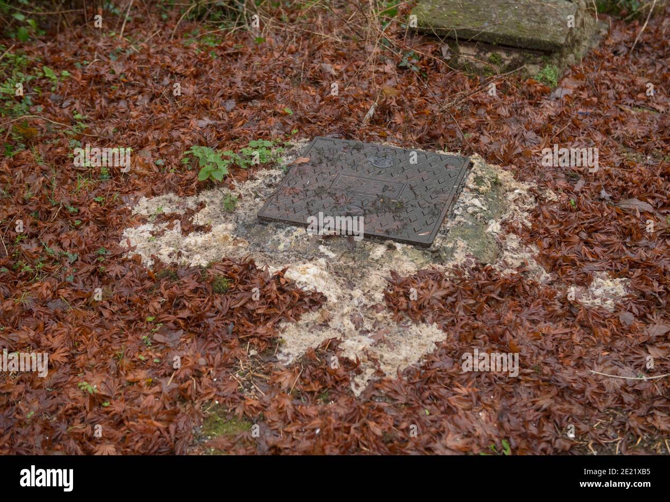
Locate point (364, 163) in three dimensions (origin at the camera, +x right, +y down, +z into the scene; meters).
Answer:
(0.24, -0.70, 4.86)

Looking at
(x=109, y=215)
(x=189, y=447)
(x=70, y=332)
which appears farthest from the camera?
(x=109, y=215)

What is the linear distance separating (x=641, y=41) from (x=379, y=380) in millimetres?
5768

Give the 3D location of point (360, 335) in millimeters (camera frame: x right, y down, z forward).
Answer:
(154, 503, 3635)

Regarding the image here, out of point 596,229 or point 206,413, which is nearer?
point 206,413

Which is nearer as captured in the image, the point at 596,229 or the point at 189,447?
the point at 189,447

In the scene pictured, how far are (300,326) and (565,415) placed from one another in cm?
156

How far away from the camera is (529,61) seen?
6019 mm

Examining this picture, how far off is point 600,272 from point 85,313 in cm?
338

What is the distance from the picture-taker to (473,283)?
3.91 meters

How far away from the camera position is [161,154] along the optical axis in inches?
204

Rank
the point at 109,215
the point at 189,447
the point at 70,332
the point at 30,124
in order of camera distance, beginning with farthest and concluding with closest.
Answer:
the point at 30,124
the point at 109,215
the point at 70,332
the point at 189,447

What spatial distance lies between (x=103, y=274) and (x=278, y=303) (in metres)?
1.28

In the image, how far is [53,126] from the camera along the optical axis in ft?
18.3

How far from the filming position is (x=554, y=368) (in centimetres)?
344

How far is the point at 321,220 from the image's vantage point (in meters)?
4.29

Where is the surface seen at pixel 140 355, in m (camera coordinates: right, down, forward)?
(-1.15, 0.62, 3.59)

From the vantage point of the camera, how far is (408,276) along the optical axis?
3.95m

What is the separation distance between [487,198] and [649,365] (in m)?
1.70

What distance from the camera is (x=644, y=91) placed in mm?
6081

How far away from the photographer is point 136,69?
20.8 feet

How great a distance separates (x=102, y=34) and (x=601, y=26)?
19.3 ft

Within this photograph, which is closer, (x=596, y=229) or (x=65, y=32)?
(x=596, y=229)
